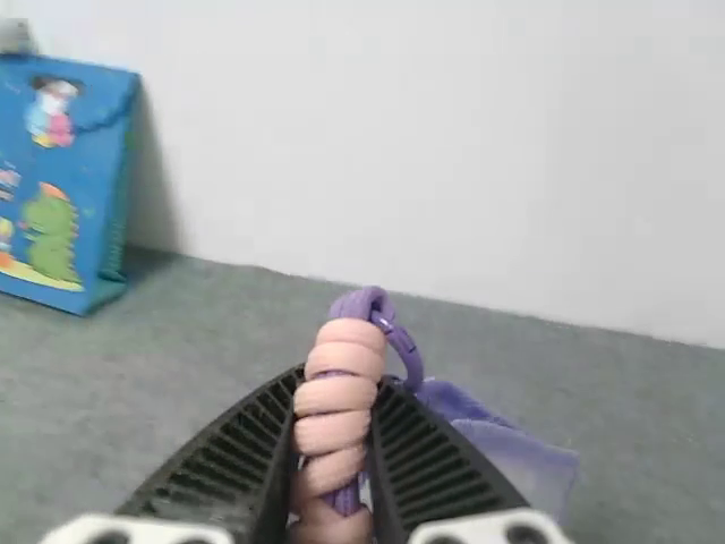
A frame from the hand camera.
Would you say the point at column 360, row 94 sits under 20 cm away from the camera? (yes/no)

No

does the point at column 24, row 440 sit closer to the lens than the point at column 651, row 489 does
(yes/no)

No

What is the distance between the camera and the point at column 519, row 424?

40.5 cm

